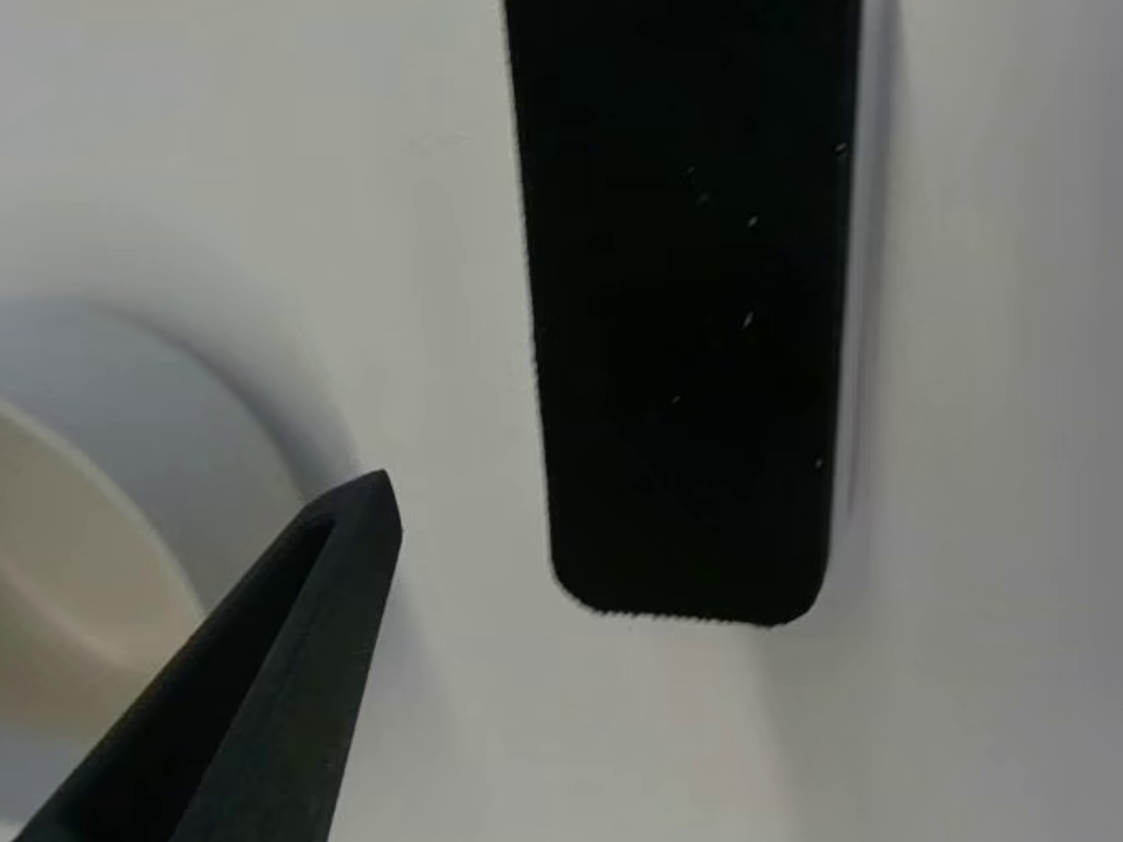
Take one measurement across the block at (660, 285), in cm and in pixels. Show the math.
True span ~ 6.4 cm
Edges: (529, 285), (847, 285)
Apparent span = 847 - 529 = 318 px
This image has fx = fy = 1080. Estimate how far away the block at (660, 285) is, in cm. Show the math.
Distance = focal length * true span / apparent span = 1080 * 6.4 / 318 = 21.7 cm
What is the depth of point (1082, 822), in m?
0.29
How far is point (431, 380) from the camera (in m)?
0.26
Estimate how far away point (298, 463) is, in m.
0.27
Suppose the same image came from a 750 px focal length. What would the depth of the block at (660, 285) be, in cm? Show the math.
Distance = focal length * true span / apparent span = 750 * 6.4 / 318 = 15.1 cm
